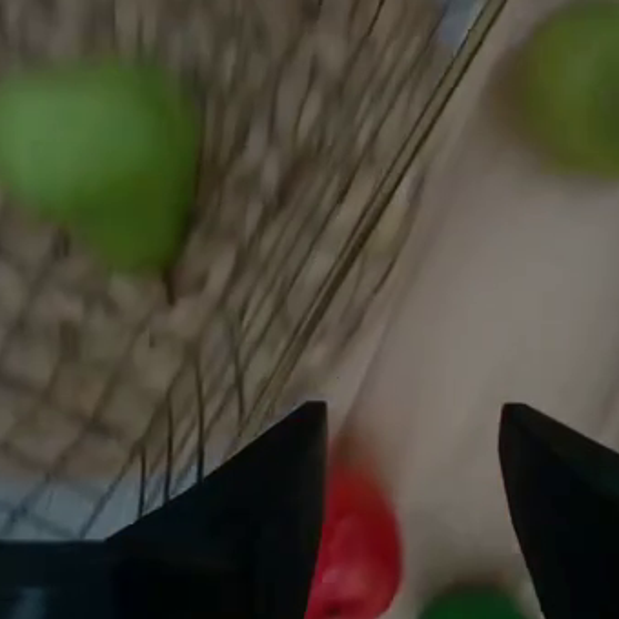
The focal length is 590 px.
For a grab at the centre of this view, which way would the grab be too far relative to the basket near (24, 388), left or right?
right

If I flick the basket near (24, 388) sideways toward whichever left-or-right border of the image is closest, does it go right or left?
left

